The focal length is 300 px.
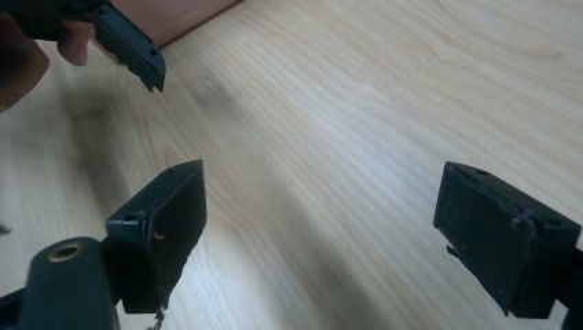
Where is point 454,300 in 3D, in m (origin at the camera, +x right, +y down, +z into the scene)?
(0.070, 0.058, 0.127)

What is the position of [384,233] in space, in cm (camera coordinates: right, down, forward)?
(4.6, 3.4, 14.7)

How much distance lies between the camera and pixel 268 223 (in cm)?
16.0

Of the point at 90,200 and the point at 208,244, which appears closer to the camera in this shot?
the point at 208,244

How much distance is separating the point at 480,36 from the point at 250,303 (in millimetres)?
219

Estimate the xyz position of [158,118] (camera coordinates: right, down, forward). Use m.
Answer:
(-0.095, -0.033, 0.215)

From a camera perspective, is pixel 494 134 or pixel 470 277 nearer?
pixel 470 277

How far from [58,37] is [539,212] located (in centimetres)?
20.7

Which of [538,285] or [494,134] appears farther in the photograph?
[494,134]

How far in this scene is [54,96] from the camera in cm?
25.0

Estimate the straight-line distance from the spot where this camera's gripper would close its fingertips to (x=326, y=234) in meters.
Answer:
0.050

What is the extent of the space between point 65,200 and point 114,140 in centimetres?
4.9

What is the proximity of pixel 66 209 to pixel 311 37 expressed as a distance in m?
0.207

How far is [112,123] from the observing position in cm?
22.1

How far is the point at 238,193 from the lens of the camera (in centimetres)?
17.3

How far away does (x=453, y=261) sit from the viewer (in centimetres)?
13.5

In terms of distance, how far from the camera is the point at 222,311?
0.142 m

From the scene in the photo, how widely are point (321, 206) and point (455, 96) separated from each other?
0.106 meters

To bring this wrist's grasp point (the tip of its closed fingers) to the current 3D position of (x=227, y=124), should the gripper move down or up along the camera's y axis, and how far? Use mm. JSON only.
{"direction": "up", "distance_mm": 33}

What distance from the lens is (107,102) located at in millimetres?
234

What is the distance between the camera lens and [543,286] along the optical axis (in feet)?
0.212

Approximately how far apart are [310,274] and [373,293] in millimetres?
30

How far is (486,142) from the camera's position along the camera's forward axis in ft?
0.527

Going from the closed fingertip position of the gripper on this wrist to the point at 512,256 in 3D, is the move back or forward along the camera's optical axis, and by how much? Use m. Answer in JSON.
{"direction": "back", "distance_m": 0.045}

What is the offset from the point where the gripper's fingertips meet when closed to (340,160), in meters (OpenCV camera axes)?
(0.019, -0.009, 0.059)

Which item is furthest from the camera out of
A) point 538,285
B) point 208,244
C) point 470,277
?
point 208,244

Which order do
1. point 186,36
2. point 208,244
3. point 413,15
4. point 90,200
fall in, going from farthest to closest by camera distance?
point 186,36, point 413,15, point 90,200, point 208,244
